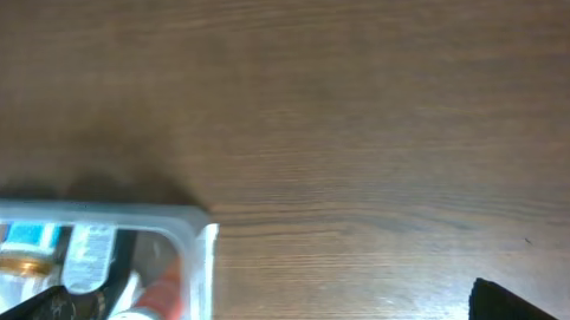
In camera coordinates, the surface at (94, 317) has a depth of 26.6 centimeters.
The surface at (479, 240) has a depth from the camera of 31.9 centimeters.
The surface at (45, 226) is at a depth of 29.1 centimeters.
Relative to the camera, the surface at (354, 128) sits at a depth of 31.6 centimeters.
